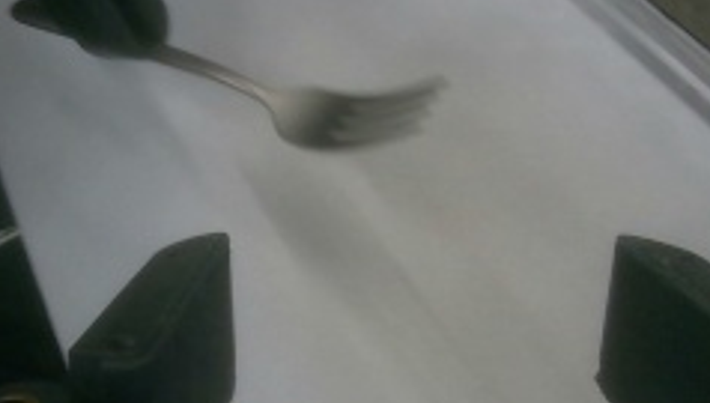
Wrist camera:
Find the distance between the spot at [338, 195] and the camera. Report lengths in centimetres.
24.2 cm
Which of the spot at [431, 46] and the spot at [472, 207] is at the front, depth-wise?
The spot at [472, 207]
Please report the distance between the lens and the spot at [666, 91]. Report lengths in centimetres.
24.9 cm
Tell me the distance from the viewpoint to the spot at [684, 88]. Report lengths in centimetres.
24.9 cm
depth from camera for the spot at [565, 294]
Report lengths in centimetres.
21.4 cm
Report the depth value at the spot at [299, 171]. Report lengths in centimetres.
24.9 cm
